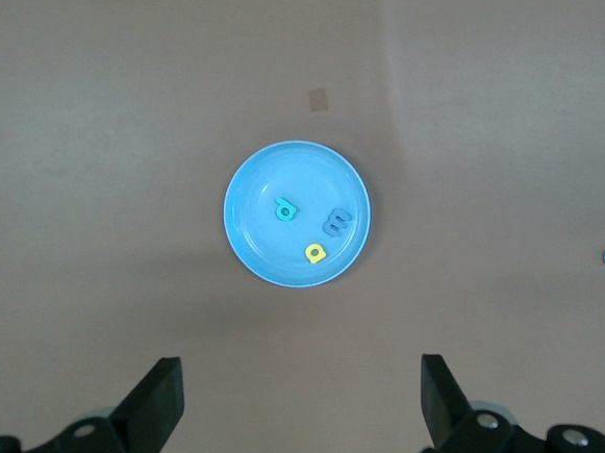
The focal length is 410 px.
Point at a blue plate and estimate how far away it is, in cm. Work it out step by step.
Location: (297, 201)
Endpoints: (224, 214), (370, 214)
Size in pixels = 370 − 224 = 146 px
True size ≈ 19.6 cm
Distance = focal length × true size / size in pixels = 410 × 19.6 / 146 = 55.0 cm
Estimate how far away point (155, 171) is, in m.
0.567
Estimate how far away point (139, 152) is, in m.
0.565
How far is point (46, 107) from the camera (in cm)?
56.4
